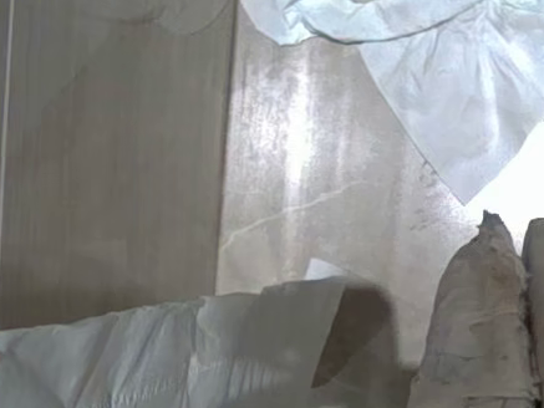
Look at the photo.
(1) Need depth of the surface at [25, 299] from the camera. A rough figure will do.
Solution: 36 cm.
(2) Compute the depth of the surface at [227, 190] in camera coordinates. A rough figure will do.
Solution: 60 cm.
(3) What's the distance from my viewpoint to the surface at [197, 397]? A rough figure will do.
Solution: 25 cm.
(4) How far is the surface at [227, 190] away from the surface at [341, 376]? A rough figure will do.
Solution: 16 cm.
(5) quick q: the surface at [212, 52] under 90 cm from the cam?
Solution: Yes.
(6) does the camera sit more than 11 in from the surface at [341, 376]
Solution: Yes.
